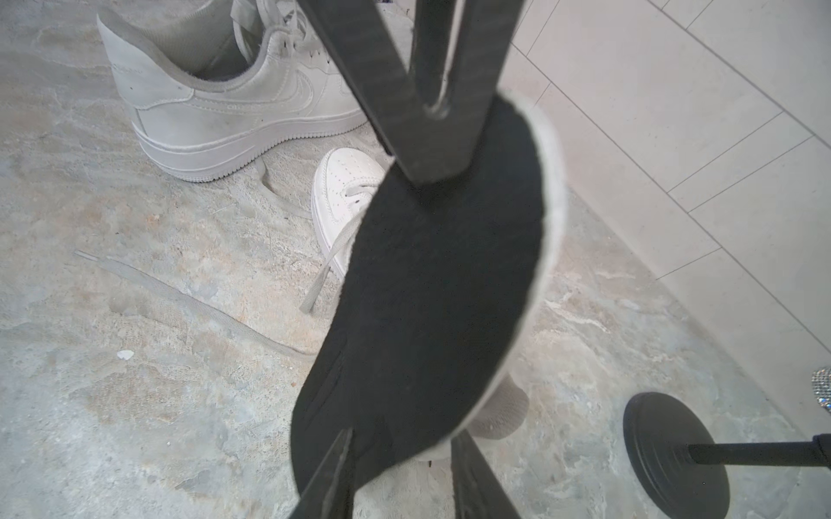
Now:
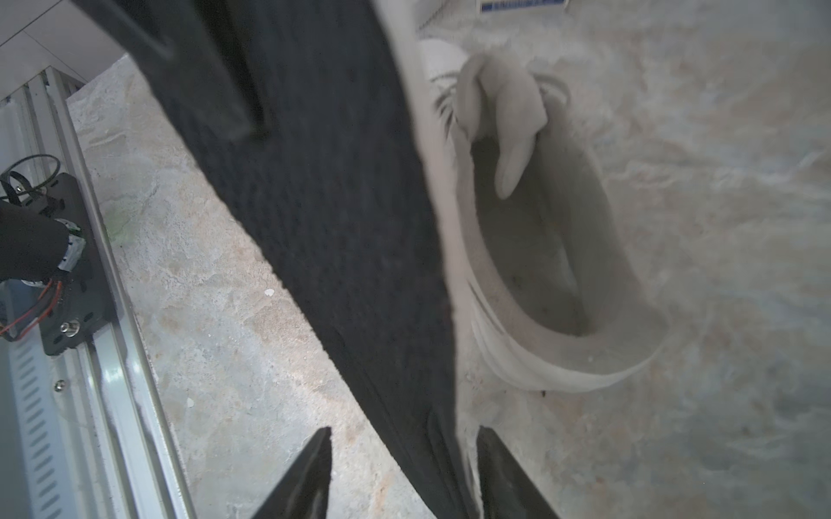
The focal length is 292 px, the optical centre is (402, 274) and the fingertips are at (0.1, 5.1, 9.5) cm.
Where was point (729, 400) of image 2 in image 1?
[543, 456]
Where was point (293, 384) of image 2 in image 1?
[143, 482]
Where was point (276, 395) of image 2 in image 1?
[110, 502]
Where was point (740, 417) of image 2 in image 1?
[549, 468]
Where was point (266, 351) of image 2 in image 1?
[103, 436]
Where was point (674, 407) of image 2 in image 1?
[514, 466]
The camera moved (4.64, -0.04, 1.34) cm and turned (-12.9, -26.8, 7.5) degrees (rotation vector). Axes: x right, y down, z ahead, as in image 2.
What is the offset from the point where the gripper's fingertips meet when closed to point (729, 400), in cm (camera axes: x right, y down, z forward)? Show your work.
Match in image 1: (543, 456)
Lens distortion: small
Corrected for the turn = (543, 456) rotated by (12.9, 26.8, -7.5) degrees = (773, 398)
Disparity in x = 773 - 729 = 44 px
Pixels from centre = 773 - 402 = 371 px
Depth = (focal length * move right - pixels from centre * move ahead) / disparity = (292 * 4.64 - 371 * 1.34) / 44 = (1354.88 - 497.14) / 44 = 857.74 / 44 = 19.5 cm
Right of the camera: about 21.9 cm
Down from the camera: about 7.8 cm
From the fingertips = (right, down, depth) - fingertips = (21.9, 7.8, 19.5) - (0.1, 5.1, 9.5) = (21.8, 2.7, 10.0) cm
Would closing now pinch that exact spot? no
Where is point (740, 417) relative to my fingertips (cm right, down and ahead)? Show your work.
Match in image 1: (549, 468)
Lens distortion: small
Corrected for the turn = (549, 468) rotated by (12.9, 26.8, -7.5) degrees = (784, 413)
Disparity in x = 784 - 740 = 44 px
Pixels from centre = 784 - 402 = 382 px
Depth = (focal length * move right - pixels from centre * move ahead) / disparity = (292 * 4.64 - 382 * 1.34) / 44 = (1354.88 - 511.88) / 44 = 843 / 44 = 19.2 cm
Right of the camera: about 22.3 cm
Down from the camera: about 8.7 cm
From the fingertips = (right, down, depth) - fingertips = (22.3, 8.7, 19.2) - (0.1, 5.1, 9.5) = (22.2, 3.6, 9.7) cm
Would closing now pinch that exact spot? no
